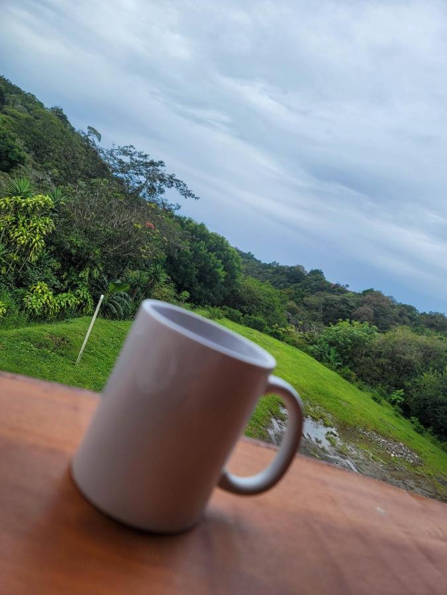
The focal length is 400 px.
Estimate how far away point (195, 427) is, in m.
0.186
